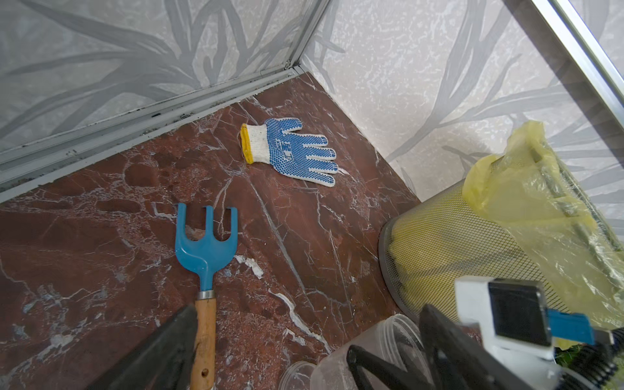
<question>How far does the camera sit from the surface at 173,90?
A. 20cm
B. 39cm</question>
<answer>B</answer>
<question>For this image, determine the depth of the surface at 255,127.
A. 19cm
B. 40cm</question>
<answer>B</answer>
<question>Range to the surface at 354,20?
A. 52cm
B. 30cm</question>
<answer>A</answer>
<question>is the surface at 512,146 further away than 10cm from cam
A. No
B. Yes</question>
<answer>B</answer>
<question>What distance is the surface at 280,160 from the camera at?
A. 24cm
B. 40cm
C. 65cm
D. 15cm</question>
<answer>B</answer>
<question>From the camera, how far is the surface at 409,86?
A. 54cm
B. 77cm</question>
<answer>A</answer>
<question>Estimate the camera's range to the surface at 99,362.
A. 20cm
B. 159cm
C. 79cm
D. 40cm</question>
<answer>A</answer>
<question>What's the as-the-crow-flies distance from the surface at 99,362 to the surface at 512,146?
A. 52cm
B. 24cm
C. 11cm
D. 5cm</question>
<answer>A</answer>
